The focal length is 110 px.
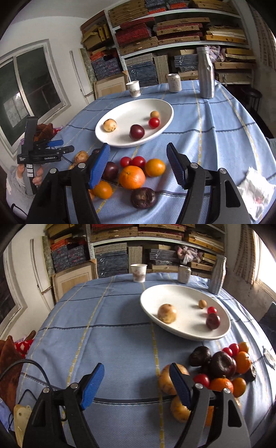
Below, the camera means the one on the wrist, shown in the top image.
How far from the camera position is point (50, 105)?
3.622 ft

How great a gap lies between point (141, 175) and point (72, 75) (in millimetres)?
1691

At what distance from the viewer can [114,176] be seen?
7.44 inches

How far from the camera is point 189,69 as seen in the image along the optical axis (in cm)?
111.1

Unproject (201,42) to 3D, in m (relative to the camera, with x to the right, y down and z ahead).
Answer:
(0.746, -0.893, 0.861)

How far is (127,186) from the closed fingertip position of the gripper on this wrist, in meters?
0.09

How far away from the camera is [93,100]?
170.1cm

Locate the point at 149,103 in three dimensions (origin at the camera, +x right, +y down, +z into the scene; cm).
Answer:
(4.3, -5.4, 41.3)

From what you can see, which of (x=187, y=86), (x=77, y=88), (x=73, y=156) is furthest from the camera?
(x=77, y=88)

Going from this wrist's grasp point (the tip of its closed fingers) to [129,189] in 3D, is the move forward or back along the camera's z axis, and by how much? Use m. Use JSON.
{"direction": "forward", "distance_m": 0.025}

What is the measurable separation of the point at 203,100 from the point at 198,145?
0.809ft

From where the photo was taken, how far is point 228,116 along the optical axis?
0.796 ft

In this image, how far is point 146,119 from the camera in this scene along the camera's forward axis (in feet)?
1.15

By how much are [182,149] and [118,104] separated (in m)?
0.43

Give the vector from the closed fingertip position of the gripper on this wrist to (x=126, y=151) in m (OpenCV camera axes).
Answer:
(-0.032, 0.050, 0.133)

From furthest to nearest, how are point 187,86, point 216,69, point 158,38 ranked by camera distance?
point 158,38
point 216,69
point 187,86

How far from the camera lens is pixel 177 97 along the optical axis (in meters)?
0.45

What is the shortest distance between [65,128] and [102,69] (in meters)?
1.39

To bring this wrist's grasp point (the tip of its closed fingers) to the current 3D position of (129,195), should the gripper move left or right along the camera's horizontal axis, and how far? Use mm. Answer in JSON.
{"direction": "left", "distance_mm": 19}

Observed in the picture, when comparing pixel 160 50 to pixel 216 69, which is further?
pixel 160 50

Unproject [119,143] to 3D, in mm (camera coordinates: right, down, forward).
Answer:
(-52, 69, 281)

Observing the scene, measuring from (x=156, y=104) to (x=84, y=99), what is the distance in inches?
59.32

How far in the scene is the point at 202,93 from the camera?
382mm

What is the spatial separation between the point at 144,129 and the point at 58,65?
1.58 meters

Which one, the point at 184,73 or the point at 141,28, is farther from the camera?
the point at 184,73

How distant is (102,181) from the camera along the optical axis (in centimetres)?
16.9

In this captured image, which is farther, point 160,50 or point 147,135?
point 160,50
